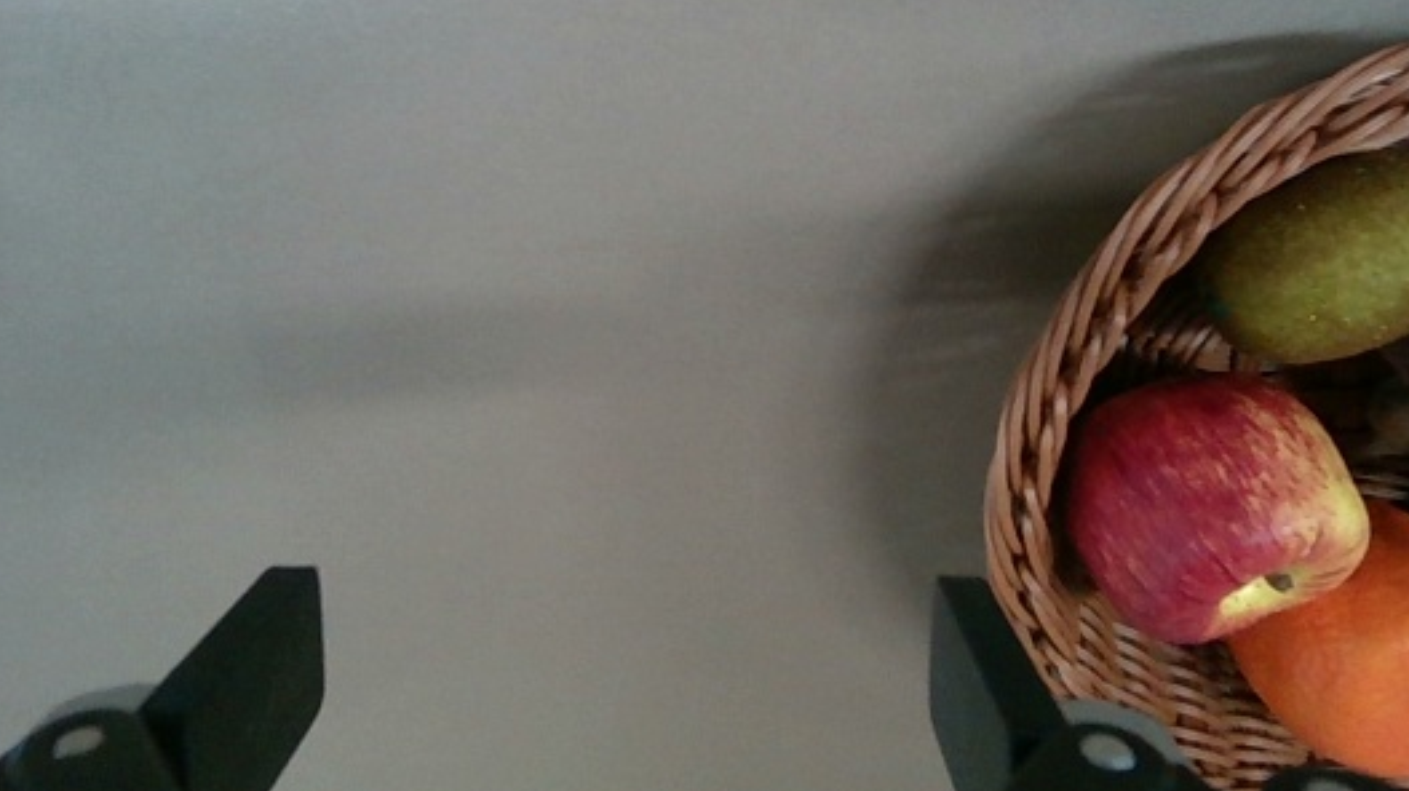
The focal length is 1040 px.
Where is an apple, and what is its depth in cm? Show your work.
Location: (1215, 511)
Opposite edges: (1079, 553), (1335, 446)
Size in the image = sqrt((1335 - 1079)^2 + (553 - 446)^2) = 277 px
Actual size: about 6.9 cm
Distance = focal length * actual size / size in the image = 1040 * 6.9 / 277 = 25.9 cm
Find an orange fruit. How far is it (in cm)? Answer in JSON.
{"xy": [1399, 674], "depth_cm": 27.3}
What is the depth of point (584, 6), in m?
0.300
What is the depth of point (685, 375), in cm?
33.7
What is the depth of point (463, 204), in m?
0.321
